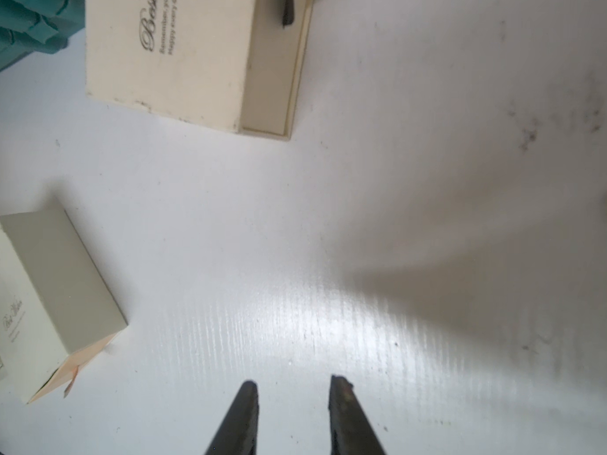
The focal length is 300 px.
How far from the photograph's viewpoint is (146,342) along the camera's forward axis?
0.558 ft

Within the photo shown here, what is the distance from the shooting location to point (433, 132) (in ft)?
0.330

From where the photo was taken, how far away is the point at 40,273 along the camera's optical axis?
0.519 feet

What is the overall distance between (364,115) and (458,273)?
6.0 cm

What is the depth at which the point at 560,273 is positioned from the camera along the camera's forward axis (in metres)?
0.095

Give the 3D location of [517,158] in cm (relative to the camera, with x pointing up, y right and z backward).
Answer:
(1.9, 6.4, -9.4)

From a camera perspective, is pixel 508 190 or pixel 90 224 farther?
pixel 90 224

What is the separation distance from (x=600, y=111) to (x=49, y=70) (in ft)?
0.814

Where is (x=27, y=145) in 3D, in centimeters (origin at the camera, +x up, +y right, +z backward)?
(5.0, -18.2, -18.2)

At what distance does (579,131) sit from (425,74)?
0.045m

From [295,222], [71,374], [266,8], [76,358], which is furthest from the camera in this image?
[71,374]

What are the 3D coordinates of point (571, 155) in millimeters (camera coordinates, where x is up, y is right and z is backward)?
(19, 76, -90)

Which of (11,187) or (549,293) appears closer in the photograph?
(549,293)

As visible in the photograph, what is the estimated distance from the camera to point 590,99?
0.087 meters

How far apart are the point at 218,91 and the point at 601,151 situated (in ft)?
0.361

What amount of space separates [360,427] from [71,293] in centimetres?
17.5

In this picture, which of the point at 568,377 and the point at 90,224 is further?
the point at 90,224

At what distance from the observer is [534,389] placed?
10.2 cm

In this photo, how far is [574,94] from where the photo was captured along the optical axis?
8.8 cm

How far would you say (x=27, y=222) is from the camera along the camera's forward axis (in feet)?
0.548

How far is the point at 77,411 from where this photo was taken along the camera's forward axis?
0.709 ft

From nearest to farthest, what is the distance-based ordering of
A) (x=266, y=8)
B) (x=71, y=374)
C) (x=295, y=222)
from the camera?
(x=266, y=8) < (x=295, y=222) < (x=71, y=374)

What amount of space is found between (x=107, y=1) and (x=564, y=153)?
0.153 meters
